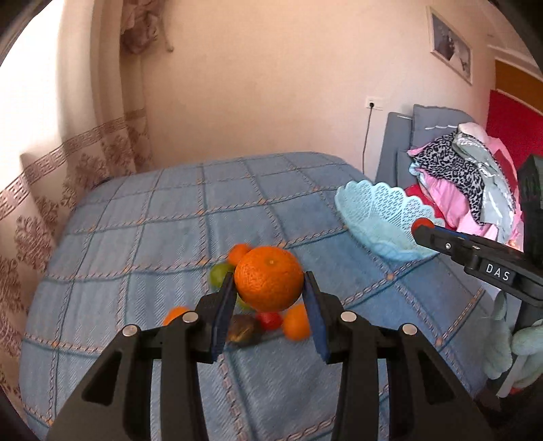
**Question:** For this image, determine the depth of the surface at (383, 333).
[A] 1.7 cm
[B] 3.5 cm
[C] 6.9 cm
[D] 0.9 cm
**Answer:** C

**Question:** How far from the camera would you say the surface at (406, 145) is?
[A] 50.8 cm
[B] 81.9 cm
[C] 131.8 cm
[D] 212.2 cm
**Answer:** C

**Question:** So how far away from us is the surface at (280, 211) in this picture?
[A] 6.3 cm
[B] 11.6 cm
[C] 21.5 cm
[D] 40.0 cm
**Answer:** D

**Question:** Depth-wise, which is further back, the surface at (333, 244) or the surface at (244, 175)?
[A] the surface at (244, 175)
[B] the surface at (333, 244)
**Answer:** A

